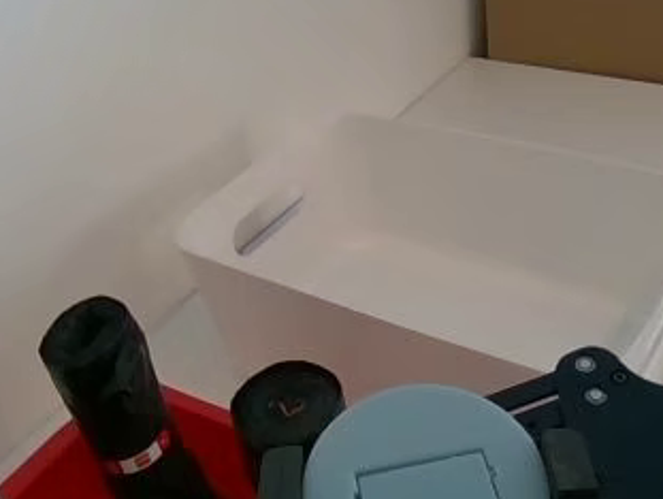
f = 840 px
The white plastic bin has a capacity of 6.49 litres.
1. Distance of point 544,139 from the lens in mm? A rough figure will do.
approximately 788 mm
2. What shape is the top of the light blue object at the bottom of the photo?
Round, like a disc
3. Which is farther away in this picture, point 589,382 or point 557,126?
point 557,126
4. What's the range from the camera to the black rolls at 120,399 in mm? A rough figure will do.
approximately 394 mm
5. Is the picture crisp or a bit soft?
The picture is a bit soft, with fine details slightly blurred.
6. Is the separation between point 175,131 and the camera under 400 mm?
no
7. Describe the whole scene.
An empty white plastic bin with a handle slot sits on a white surface beside a pale wall. In front of it are two black rolls by a red container, along with a round light blue object and a dark part with metal screws. Part of a brown, cardboard-like object shows at the top right.
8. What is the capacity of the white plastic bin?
The white plastic bin has a capacity of 6.49 litres.
